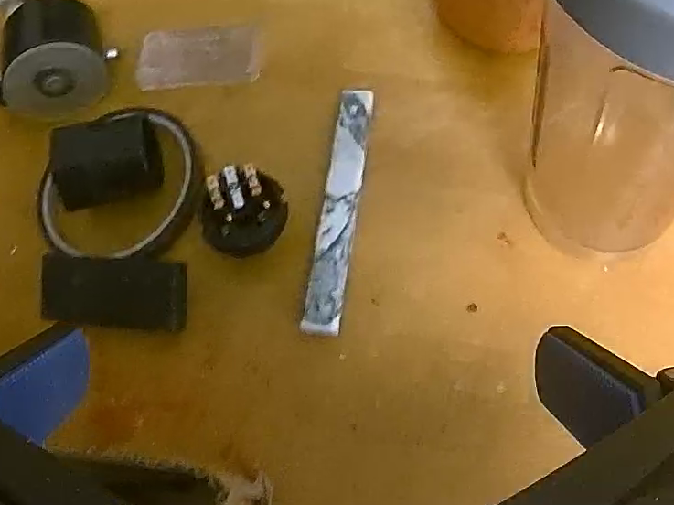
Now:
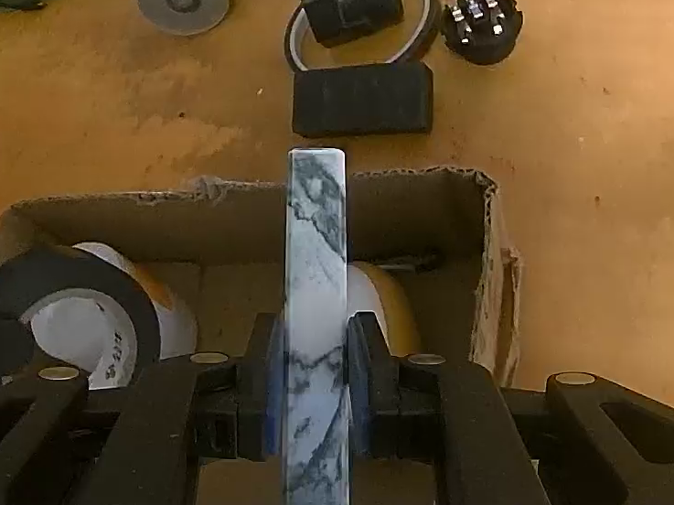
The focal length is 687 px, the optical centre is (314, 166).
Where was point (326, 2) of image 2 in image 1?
[77, 171]
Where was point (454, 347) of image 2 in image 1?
out of view
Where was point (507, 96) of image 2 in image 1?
[267, 292]
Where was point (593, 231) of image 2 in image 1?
[348, 457]
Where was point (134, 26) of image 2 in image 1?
out of view
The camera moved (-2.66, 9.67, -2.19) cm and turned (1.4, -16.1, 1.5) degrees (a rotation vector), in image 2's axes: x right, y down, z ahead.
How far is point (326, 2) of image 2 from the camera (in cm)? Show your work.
Same point in image 1: (77, 171)
Lens distortion: too large to triangulate
Estimated depth ≈ 34.4 cm
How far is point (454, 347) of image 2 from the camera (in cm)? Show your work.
Same point in image 1: out of view, so can't triangulate
Estimated depth ≈ 26.3 cm
